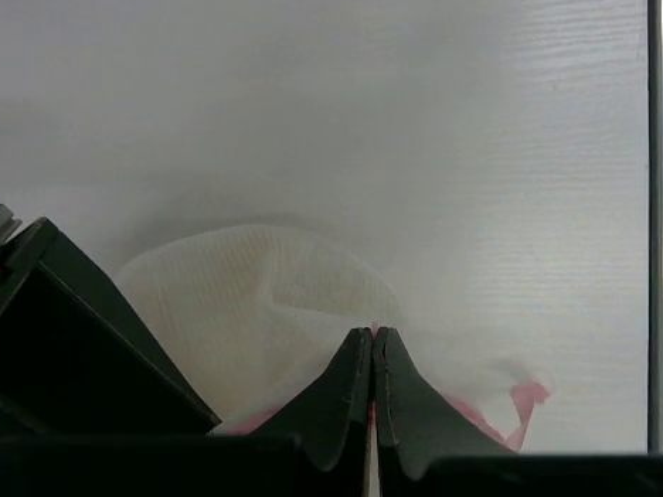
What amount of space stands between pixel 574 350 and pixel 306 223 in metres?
0.144

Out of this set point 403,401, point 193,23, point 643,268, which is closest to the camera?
point 403,401

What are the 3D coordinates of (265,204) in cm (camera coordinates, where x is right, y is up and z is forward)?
(-3.2, 2.2, 28.0)

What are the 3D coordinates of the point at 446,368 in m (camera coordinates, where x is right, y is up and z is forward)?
(0.057, -0.059, 0.267)

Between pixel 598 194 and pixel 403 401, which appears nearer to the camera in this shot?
pixel 403 401

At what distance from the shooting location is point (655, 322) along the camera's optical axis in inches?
9.78

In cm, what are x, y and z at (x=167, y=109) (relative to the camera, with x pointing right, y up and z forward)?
(-8.2, 6.9, 28.6)

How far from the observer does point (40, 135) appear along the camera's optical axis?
30.0 cm

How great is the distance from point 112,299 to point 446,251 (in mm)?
160

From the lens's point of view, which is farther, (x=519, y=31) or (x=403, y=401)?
(x=519, y=31)

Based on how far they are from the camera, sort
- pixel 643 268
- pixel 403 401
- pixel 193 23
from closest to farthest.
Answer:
pixel 403 401 < pixel 643 268 < pixel 193 23

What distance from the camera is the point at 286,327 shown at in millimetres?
264

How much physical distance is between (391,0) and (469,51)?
4.4 cm

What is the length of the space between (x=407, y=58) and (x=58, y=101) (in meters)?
0.180

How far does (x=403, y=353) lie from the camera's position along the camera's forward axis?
12.0 cm

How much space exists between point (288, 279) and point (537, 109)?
14.2cm

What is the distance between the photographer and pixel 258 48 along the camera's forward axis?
10.88 inches

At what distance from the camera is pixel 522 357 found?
26.0 centimetres

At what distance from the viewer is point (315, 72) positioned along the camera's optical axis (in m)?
0.272

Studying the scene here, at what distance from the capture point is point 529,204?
0.256 meters

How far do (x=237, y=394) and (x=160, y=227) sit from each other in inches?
3.70

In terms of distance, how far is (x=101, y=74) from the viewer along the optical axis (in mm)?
292

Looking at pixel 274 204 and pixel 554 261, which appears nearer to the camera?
pixel 554 261
